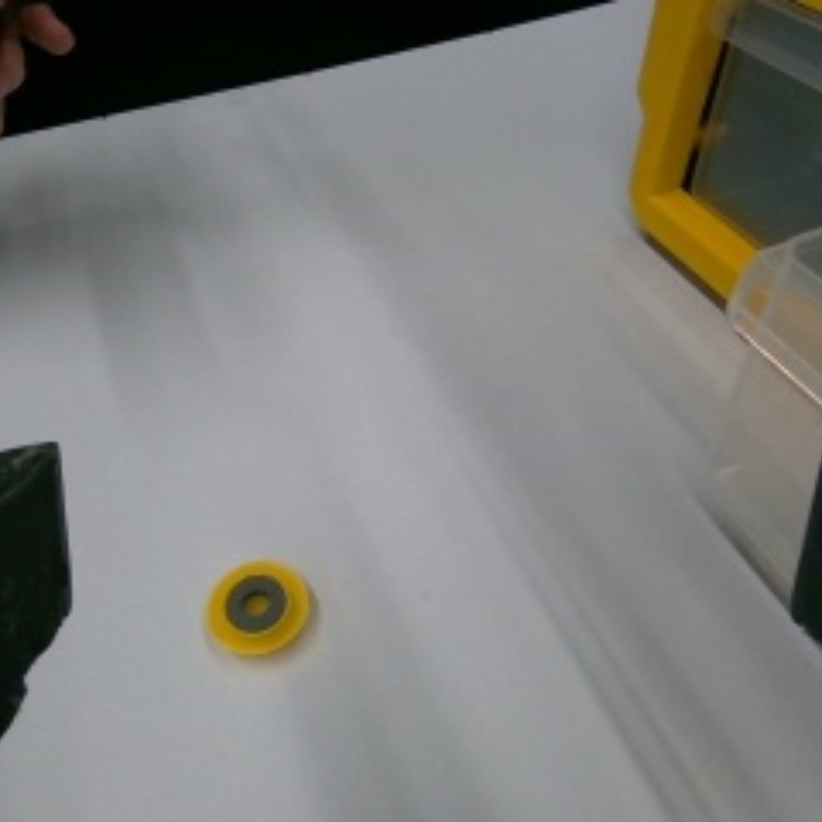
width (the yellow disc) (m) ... 0.028
